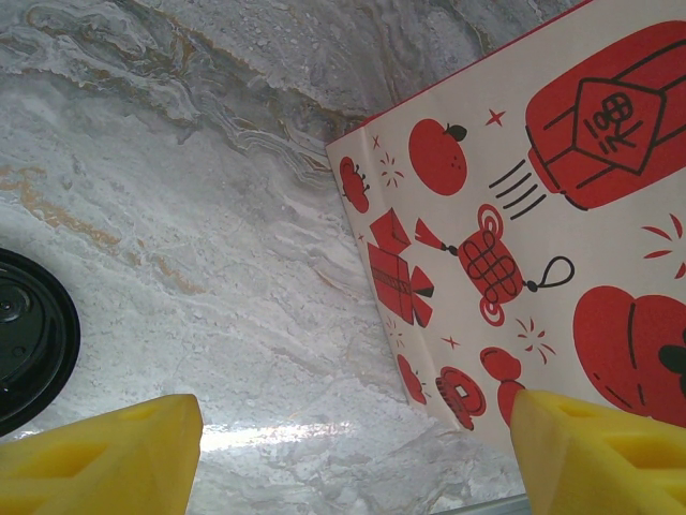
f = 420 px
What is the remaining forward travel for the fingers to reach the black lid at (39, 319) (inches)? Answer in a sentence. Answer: Along where the gripper points, the separation between its tips and the black lid at (39, 319) is 4.1 inches.
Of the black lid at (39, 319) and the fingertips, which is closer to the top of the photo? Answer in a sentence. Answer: The black lid at (39, 319) is closer to the top edge than the fingertips.
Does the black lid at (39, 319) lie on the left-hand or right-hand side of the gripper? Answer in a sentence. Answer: Compared with the jaws, the black lid at (39, 319) is off to the left.
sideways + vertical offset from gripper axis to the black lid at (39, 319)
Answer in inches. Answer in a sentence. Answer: To line the gripper up with the black lid at (39, 319) in its own frame, it should move 6.2 inches left and 1.8 inches down.
